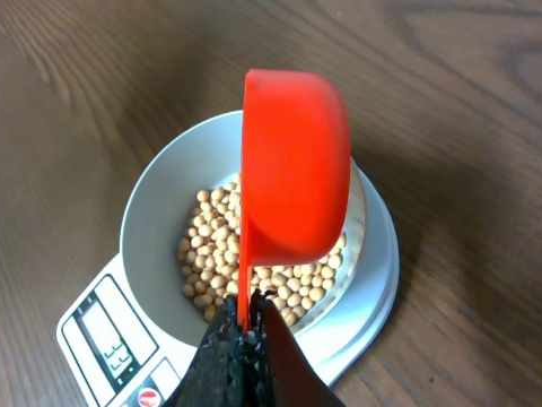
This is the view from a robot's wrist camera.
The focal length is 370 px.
Ranking the red measuring scoop at 296,170 and the spot at pixel 530,62 by distance from the camera, which comes out farther?

The farther one is the spot at pixel 530,62.

is the camera less than 100 mm away from the spot at pixel 426,358
Return a boolean.

false

Can you tell if the spot at pixel 499,143 is more than 100 mm away from the camera? Return a boolean.

true

Find out if the spot at pixel 133,374 is farther than 530 mm from the camera
Return a boolean.

false

Distance of the spot at pixel 351,77 from the lens?

Roughly 292 mm from the viewpoint.

What is the distance between the camera and the spot at pixel 516,115?

Somewhere near 249 mm.

